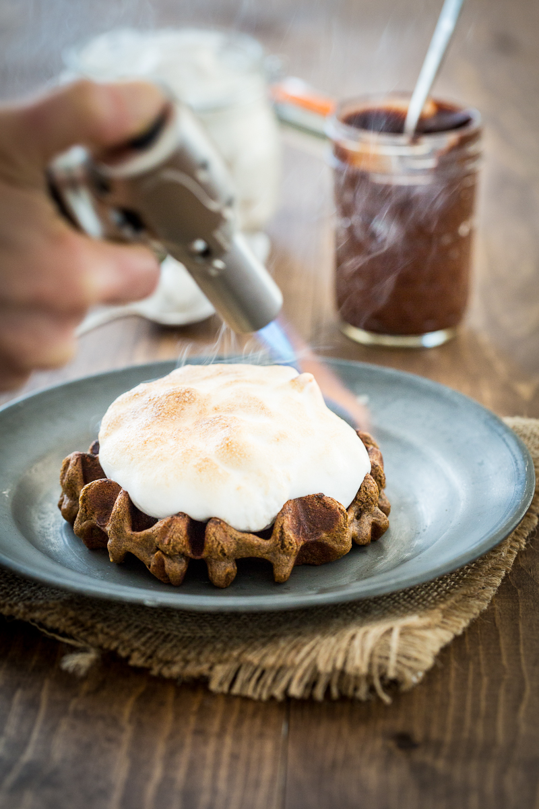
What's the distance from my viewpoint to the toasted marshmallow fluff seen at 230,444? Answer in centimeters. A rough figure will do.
42 cm
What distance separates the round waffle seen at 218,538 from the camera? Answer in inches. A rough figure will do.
16 in
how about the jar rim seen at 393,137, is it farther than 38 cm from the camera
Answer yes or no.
yes
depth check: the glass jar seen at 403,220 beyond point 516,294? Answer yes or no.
no
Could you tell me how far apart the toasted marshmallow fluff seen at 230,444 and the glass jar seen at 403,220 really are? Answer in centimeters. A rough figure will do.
19 cm
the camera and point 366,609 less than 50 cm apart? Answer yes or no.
yes
